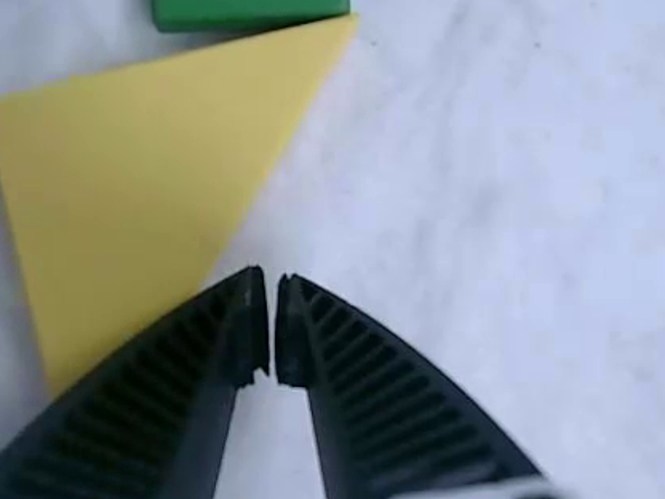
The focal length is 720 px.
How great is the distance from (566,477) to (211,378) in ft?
0.253

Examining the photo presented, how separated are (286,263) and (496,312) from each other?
42 millimetres

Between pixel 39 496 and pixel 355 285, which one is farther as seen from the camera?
pixel 355 285

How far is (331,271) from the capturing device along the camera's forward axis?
14.0cm

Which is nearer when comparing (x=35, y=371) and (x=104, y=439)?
(x=104, y=439)

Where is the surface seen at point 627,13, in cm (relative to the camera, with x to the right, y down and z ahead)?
(5.9, -4.8, 14.4)

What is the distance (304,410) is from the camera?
140mm

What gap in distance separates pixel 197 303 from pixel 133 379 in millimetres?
20

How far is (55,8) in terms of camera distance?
0.135 m

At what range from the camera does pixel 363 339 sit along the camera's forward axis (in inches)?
4.38

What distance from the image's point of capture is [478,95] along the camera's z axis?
0.142 m

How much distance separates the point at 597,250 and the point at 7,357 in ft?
0.375

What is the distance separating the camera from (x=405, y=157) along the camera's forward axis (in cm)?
14.1

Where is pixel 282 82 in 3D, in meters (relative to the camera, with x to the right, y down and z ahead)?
(-0.010, -0.032, 0.135)

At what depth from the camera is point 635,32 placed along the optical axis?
14.5cm

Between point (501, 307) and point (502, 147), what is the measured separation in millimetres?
31

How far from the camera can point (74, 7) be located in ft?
0.446

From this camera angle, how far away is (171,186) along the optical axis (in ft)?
0.434

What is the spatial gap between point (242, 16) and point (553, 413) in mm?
96

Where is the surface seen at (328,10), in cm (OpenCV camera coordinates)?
(-0.1, -4.4, 13.2)

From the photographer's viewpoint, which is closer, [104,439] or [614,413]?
[104,439]
